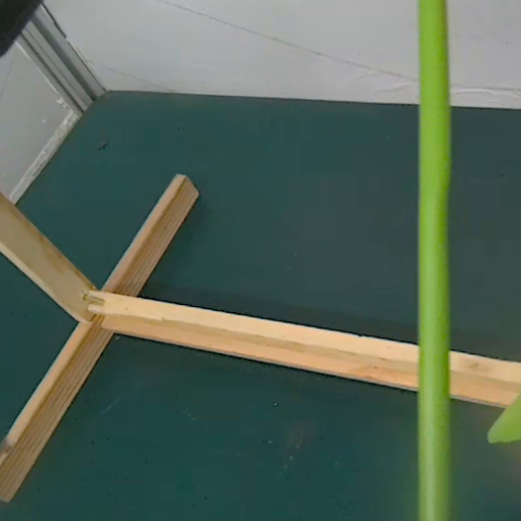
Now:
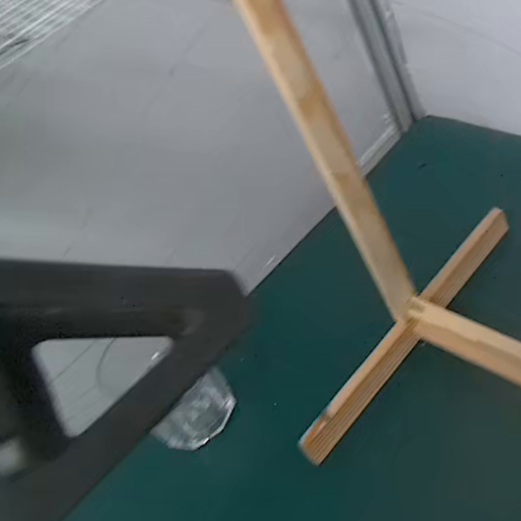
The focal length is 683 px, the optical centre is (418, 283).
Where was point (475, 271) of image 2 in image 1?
[167, 247]
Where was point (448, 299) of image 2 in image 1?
[139, 284]
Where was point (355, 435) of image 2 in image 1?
[49, 456]
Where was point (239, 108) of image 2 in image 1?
out of view
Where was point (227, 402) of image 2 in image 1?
out of view
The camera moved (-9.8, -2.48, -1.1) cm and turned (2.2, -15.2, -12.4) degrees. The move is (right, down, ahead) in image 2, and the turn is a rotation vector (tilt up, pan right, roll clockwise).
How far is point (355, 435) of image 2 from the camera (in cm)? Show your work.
Same point in image 1: (49, 456)
Lens distortion: small, but non-square pixels can throw off triangulation
Depth ≈ 55.8 cm
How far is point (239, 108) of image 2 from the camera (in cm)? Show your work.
Same point in image 1: out of view, so can't triangulate
Depth ≈ 70.5 cm
